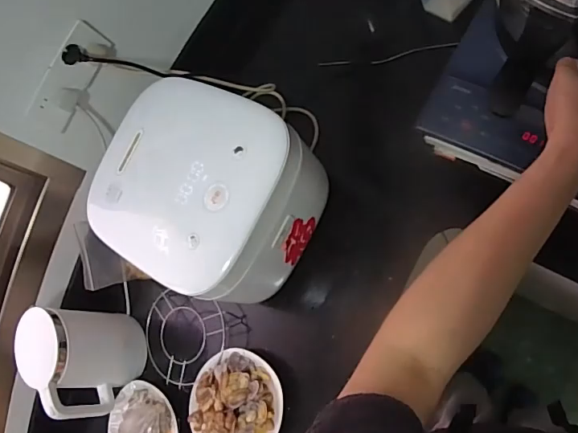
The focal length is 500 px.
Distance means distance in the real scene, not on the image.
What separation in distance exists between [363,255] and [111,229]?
437 mm

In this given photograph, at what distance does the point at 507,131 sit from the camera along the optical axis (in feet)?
1.917

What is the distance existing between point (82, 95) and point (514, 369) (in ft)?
4.474

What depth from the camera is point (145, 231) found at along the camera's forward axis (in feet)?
2.317

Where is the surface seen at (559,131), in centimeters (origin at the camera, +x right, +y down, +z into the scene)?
(22.1, -7.8, 36.7)

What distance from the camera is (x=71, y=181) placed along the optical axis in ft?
2.845

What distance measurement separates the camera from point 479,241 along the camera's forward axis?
1.204 feet

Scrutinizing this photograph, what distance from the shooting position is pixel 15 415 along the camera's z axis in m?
0.869

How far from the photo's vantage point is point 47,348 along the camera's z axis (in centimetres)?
74.4

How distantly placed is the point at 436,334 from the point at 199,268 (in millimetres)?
384

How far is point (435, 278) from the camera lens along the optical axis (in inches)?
14.76

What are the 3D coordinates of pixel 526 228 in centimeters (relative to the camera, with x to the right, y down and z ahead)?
(18.8, 0.6, 36.3)

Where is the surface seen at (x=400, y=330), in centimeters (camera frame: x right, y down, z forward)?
(8.7, 8.9, 37.4)

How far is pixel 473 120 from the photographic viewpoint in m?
0.611

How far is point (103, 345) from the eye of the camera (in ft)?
2.879
